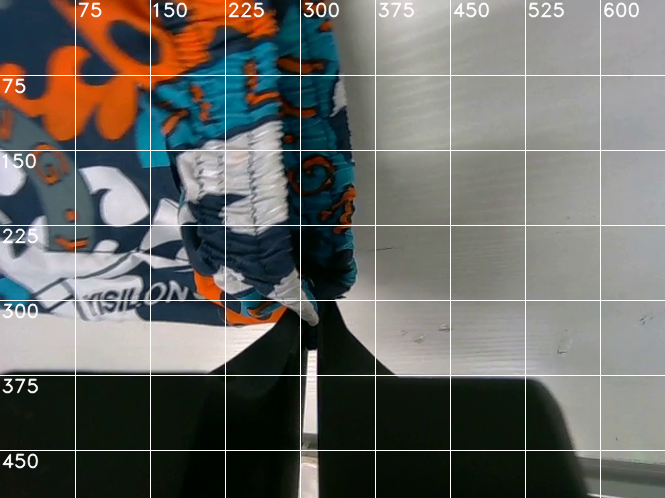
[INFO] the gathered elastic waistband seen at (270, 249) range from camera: 11.1 centimeters
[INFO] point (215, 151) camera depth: 10.6 centimeters
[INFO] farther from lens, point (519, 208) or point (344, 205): point (519, 208)
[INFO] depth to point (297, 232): 12.6 centimeters
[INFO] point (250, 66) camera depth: 10.0 centimeters
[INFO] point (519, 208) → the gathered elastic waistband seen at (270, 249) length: 9.5 centimeters
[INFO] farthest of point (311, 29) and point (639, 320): point (639, 320)
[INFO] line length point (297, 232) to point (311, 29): 5.7 centimeters
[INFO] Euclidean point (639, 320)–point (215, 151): 17.4 centimeters
